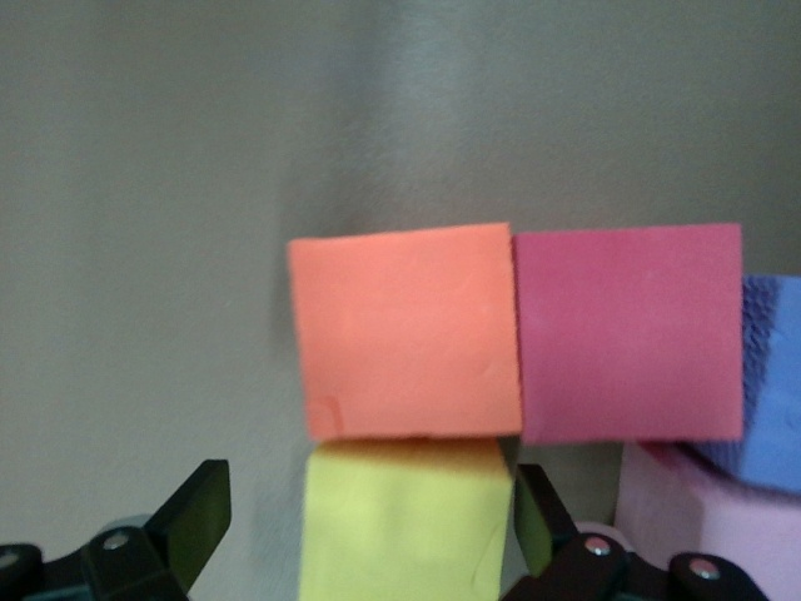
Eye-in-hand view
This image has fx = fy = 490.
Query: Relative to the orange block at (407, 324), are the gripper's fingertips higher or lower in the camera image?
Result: In the camera image, the gripper's fingertips appear lower than the orange block at (407, 324).
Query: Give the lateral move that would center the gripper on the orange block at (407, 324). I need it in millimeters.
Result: With respect to the gripper tips, the lateral displacement of the orange block at (407, 324) is 11 mm to the right.
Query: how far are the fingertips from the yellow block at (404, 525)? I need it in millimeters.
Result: The gap between the jaw tips and the yellow block at (404, 525) is about 28 mm.
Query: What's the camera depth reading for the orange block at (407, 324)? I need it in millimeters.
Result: As far as I can tell, the orange block at (407, 324) is 137 mm from the camera.
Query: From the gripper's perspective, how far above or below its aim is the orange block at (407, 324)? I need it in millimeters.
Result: In gripper coordinates, the vertical delta from the gripper's pointing axis to the orange block at (407, 324) is 59 mm up.
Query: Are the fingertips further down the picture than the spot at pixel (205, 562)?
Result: No.
